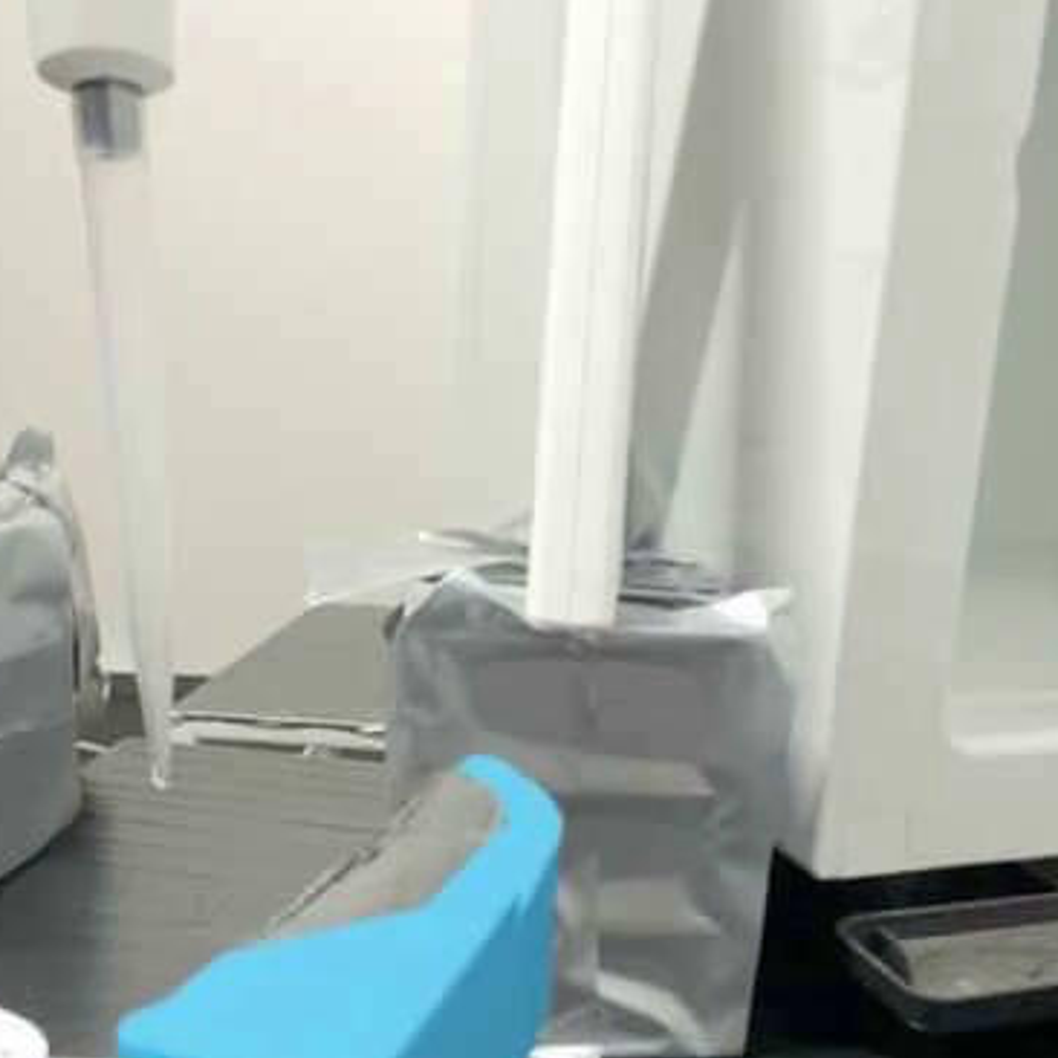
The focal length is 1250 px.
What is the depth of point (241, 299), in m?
1.19
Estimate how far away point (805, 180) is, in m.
0.31
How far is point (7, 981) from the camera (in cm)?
34.8
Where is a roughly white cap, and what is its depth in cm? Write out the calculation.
Location: (99, 18)
Edges: (33, 31), (171, 31)
Span in the image = 171 - 33 = 138 px
Real span ~ 3.1 cm
Depth = focal length * real span / span in the image = 1250 * 3.1 / 138 = 28.1 cm
